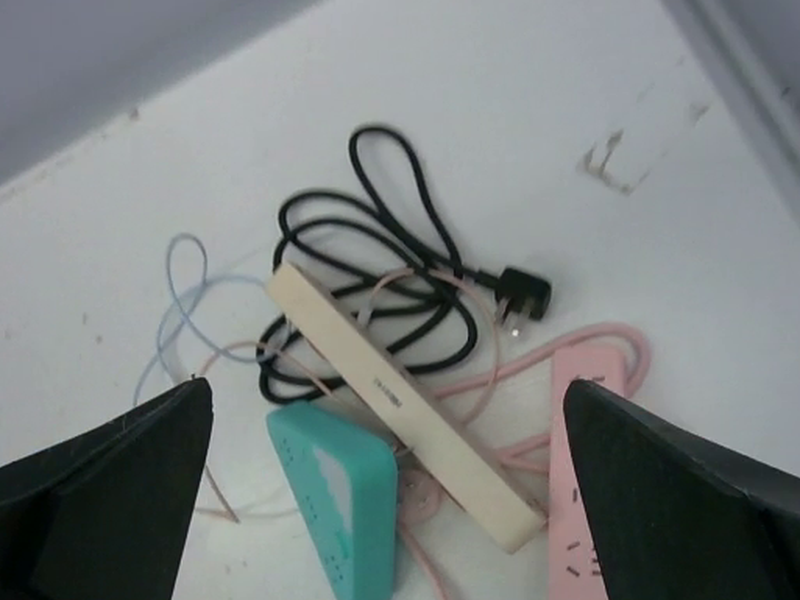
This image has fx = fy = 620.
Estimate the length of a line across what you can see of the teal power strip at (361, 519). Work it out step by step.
Physical size ~ 13.1 cm
Opposite edges: (316, 407), (391, 594)
Size in pixels = sqrt((391 - 316)**2 + (594 - 407)**2) = 201 px
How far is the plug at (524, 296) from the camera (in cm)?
41.3
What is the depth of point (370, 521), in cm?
35.6
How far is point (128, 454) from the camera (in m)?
0.10
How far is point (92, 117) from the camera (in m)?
0.59
